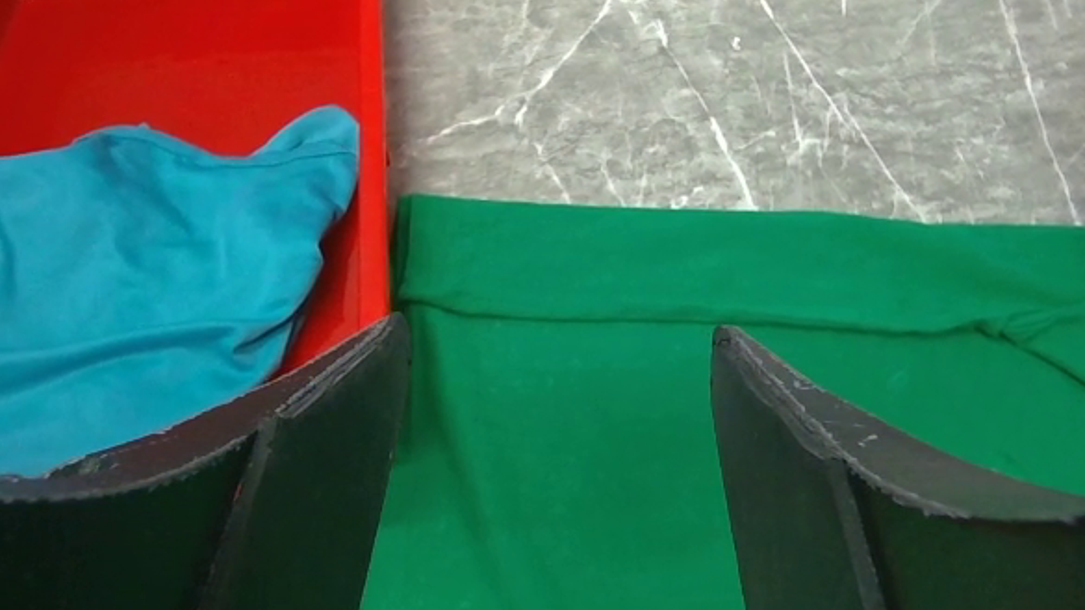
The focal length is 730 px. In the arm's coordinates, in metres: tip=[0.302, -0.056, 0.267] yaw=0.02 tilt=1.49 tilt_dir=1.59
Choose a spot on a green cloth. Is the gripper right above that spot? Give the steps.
Green cloth: at (555, 553)
Spot straight below the gripper: (533, 578)
Gap right in the image ≈ 0.010 m
Gap up in the image ≈ 0.013 m
Image right, in the arm's axes = (cos(yaw), sin(yaw)) = (cos(0.02), sin(0.02)) = (1.000, 0.020)
Image up, in the arm's axes = (-sin(yaw), cos(yaw)) = (-0.020, 1.000)
Move = gap right × image right + gap up × image up = 0.010 × (1.000, 0.020) + 0.013 × (-0.020, 1.000) = (0.010, 0.013) m
Goal = tip + move = (0.302, -0.056) + (0.010, 0.013) = (0.312, -0.043) m
Length of the move = √(0.010² + 0.013²) = 0.016 m
Lined up (within 0.02 m)? 0.016 < 0.02, so yes
